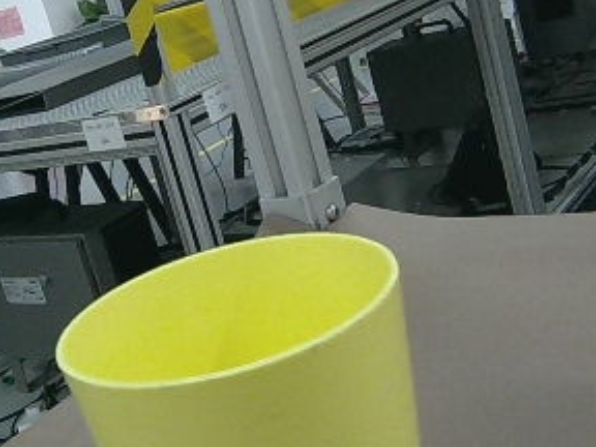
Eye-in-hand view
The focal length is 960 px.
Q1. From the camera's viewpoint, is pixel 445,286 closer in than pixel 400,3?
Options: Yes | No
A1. Yes

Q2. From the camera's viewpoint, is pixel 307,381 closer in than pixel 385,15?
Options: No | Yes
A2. Yes

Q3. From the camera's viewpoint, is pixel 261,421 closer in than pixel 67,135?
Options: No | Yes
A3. Yes

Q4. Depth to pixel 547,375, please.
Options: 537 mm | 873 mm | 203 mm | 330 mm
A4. 330 mm

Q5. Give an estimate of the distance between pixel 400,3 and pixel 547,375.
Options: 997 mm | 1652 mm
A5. 1652 mm

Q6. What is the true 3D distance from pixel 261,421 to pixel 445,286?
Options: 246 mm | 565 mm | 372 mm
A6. 246 mm

